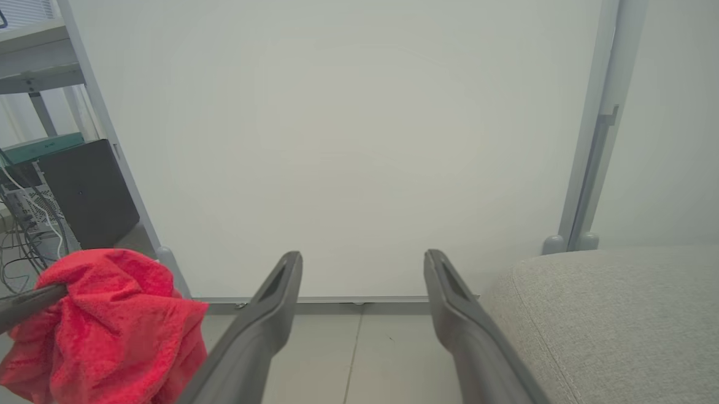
From the seat near 628,319, how far is the white panel near 346,140?
20.3 inches
From the clothing near 113,331, how far is the surface at 42,368?
2.8 inches
From the surface at 122,26, how far is the surface at 191,135?
8.9 inches
From the surface at 124,331, how far is the surface at 89,241?
58.3 inches
From the surface at 238,100, how far is the surface at 672,57?
31.4 inches
In this picture, how far from the camera is the clothing near 113,331?
7.6 inches
If I'm looking through this camera, how far away is the surface at 42,368?
7.8 inches
Depth reading at the white panel near 346,140?
24.8 inches
